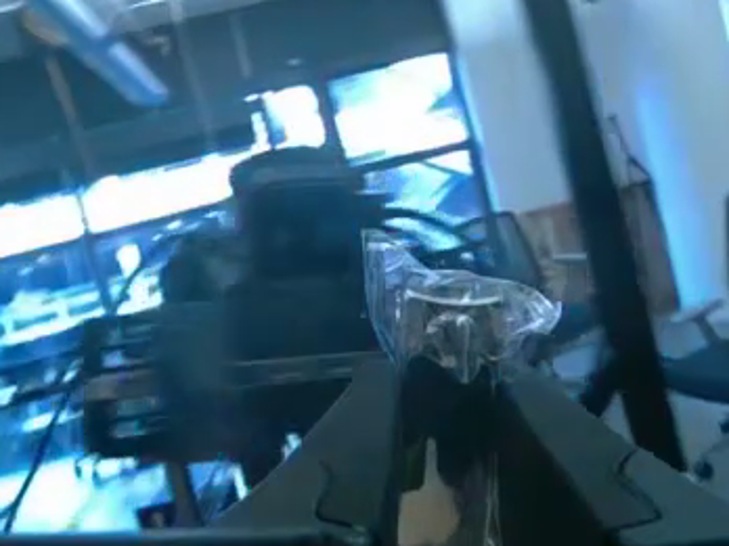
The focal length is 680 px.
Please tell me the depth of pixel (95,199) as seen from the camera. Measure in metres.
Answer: Roughly 4.45 m from the viewpoint.
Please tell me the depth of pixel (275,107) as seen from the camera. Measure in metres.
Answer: Roughly 4.58 m from the viewpoint.
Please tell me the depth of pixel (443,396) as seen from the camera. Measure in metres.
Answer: Roughly 0.10 m from the viewpoint.
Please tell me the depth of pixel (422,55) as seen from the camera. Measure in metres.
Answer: Roughly 4.68 m from the viewpoint.
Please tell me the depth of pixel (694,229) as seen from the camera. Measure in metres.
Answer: Roughly 4.46 m from the viewpoint.
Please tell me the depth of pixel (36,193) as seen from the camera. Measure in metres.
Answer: Roughly 4.41 m from the viewpoint.
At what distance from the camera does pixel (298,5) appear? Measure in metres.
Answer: About 4.63 m from the camera.
